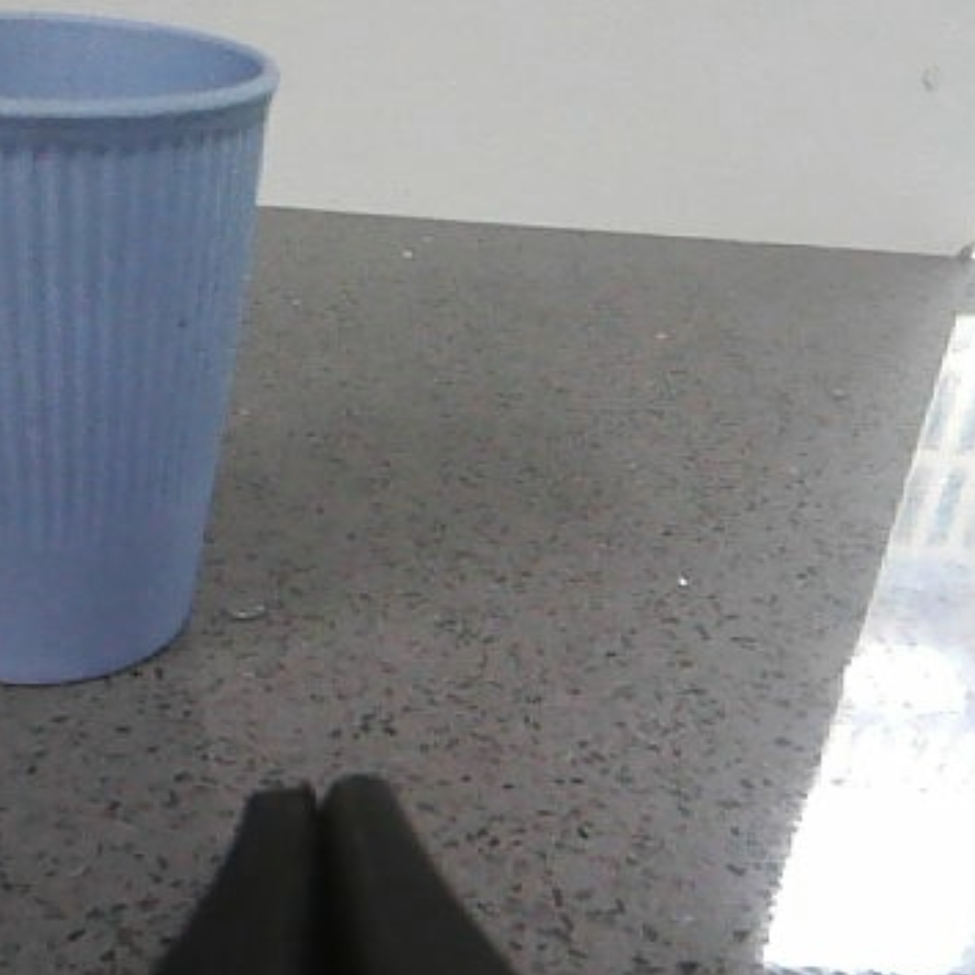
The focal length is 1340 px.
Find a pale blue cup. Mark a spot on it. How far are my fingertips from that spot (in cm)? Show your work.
Where the fingertips would meet: at (342, 883), depth ≈ 11.7 cm
Pale blue cup: at (28, 341), depth ≈ 20.8 cm
Ahead = object depth − fingertip depth = 20.8 − 11.7 = 9.1 cm
Right of the fingertips ≈ -4.8 cm
Down from the fingertips ≈ -5.9 cm
Straight-line distance = √(ahead² + right² + down²) = √(9.1² + (-4.8)² + (-5.9)²) = 11.9 cm
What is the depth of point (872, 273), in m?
0.511
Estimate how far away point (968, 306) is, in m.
0.480
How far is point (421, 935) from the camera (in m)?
0.087
